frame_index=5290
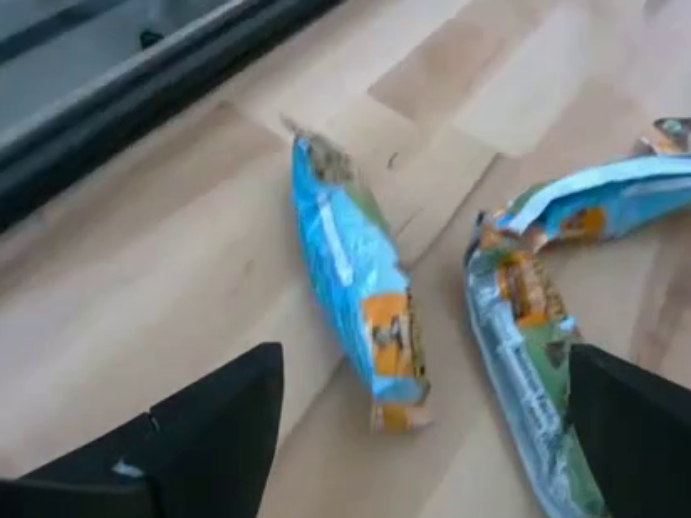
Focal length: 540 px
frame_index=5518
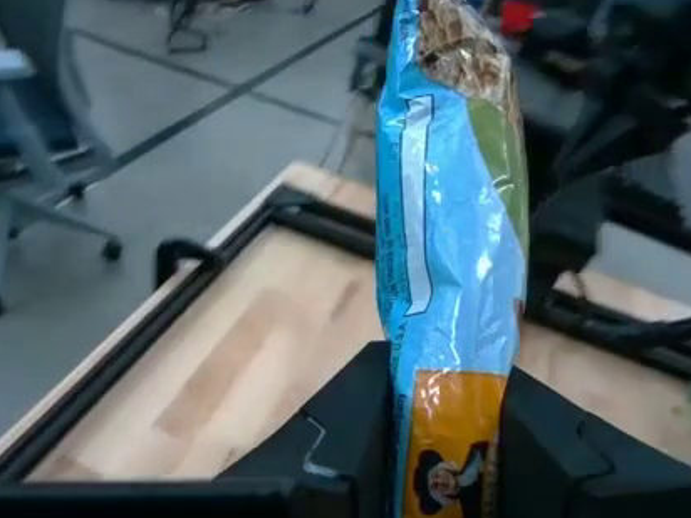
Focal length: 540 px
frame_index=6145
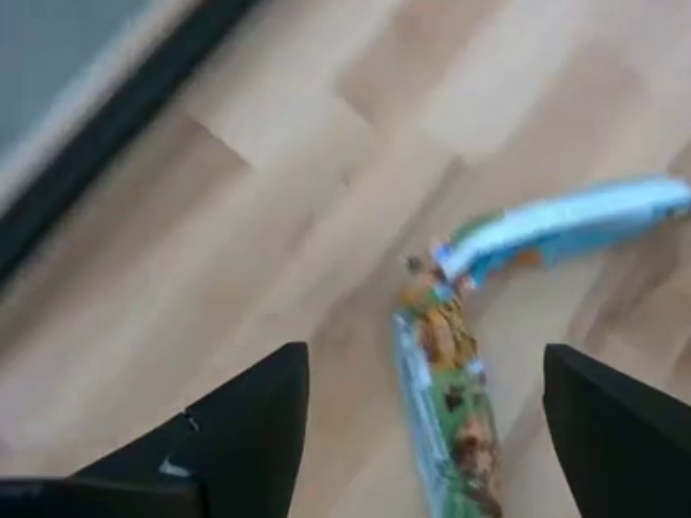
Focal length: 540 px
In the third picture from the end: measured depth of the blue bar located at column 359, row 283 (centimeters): 19.3
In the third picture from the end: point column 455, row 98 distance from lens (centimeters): 28.8
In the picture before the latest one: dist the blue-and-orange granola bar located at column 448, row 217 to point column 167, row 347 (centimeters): 51.3
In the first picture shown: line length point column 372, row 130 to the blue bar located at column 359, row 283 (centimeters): 10.4
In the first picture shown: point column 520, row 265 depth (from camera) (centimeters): 20.3
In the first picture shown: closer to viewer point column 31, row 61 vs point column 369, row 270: point column 369, row 270
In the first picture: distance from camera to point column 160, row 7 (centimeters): 149.9
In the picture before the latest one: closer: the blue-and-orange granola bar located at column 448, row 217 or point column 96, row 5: blue-and-orange granola bar located at column 448, row 217
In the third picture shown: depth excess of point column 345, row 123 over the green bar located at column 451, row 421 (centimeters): 4.1
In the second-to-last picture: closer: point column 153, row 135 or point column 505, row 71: point column 505, row 71
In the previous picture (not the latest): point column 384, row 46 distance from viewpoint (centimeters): 99.3
